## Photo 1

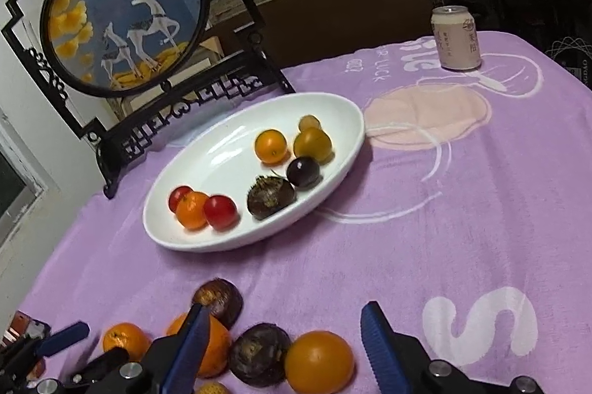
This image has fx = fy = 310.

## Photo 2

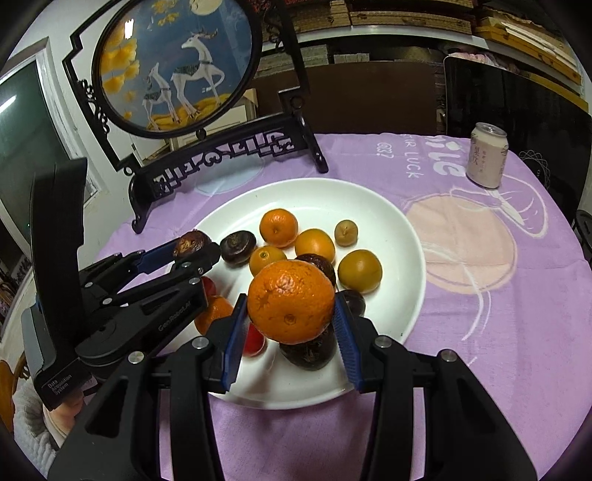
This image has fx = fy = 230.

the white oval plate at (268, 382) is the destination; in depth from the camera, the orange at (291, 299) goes farther
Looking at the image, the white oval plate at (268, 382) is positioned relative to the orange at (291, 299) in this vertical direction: down.
